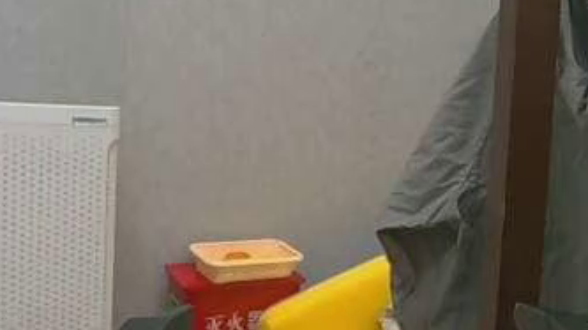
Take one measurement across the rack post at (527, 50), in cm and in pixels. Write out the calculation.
Actual size ~ 4.5 cm
Endpoints: (499, 49), (557, 52)
Size in the image = sqrt((557 - 499)**2 + (52 - 49)**2) = 58 px
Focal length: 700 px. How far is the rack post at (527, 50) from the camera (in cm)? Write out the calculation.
Depth = focal length * actual size / size in the image = 700 * 4.5 / 58 = 54.3 cm
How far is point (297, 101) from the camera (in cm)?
214.4
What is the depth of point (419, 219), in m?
0.723
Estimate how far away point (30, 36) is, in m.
1.776
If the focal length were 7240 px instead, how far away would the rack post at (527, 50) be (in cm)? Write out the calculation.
Depth = focal length * actual size / size in the image = 7240 * 4.5 / 58 = 561.7 cm
